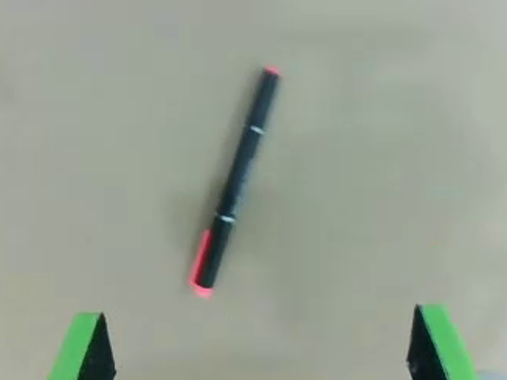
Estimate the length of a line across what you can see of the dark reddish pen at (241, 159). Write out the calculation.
True span ~ 13.3 cm
Edge pixels: (197, 291), (273, 67)
Apparent span = sqrt((273 - 197)**2 + (291 - 67)**2) = 237 px
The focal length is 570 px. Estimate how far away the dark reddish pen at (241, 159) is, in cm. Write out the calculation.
Distance = focal length * true span / apparent span = 570 * 13.3 / 237 = 32.0 cm
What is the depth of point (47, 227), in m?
0.310
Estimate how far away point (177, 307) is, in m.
0.325
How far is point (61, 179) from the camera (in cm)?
30.7
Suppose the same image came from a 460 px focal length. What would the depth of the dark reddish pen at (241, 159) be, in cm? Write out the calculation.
Distance = focal length * true span / apparent span = 460 * 13.3 / 237 = 25.8 cm
